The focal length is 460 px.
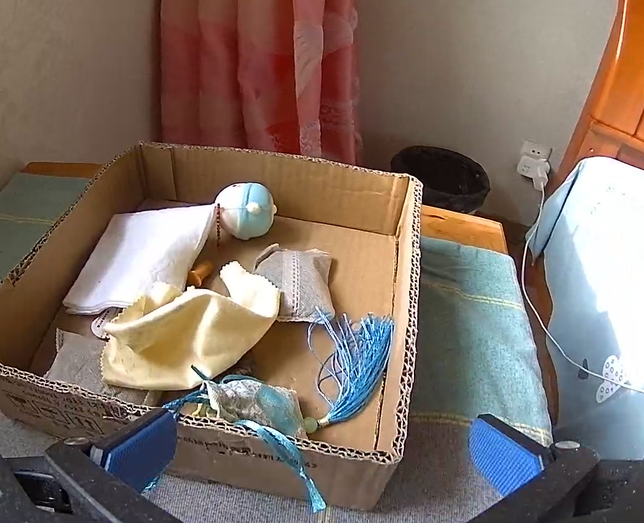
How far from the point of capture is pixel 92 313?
0.292m

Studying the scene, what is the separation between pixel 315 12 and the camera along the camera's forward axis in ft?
2.374

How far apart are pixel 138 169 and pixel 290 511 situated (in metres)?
0.312

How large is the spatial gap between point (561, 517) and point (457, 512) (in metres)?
0.195

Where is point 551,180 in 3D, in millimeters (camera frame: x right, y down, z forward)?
(625, -234, 1136)

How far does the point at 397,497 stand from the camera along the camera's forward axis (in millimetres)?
241

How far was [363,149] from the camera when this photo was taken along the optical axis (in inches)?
48.84

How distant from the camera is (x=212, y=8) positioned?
678 millimetres

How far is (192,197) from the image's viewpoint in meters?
0.405

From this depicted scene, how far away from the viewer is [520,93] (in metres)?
1.058

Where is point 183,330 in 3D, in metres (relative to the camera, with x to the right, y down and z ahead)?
(-0.079, 0.038, 0.253)

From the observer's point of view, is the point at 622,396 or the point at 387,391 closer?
the point at 387,391

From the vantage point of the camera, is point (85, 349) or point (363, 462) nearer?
point (363, 462)

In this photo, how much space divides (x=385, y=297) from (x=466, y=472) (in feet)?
0.466

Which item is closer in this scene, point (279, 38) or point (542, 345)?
point (279, 38)

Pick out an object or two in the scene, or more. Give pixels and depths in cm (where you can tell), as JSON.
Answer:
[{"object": "white cable", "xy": [524, 278]}, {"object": "blue-tasselled sachet", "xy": [248, 401], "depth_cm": 21.6}, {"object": "cardboard box", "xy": [242, 455], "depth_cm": 19.7}]

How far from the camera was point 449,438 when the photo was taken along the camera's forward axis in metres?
0.272

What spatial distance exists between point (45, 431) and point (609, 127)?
3.716 ft
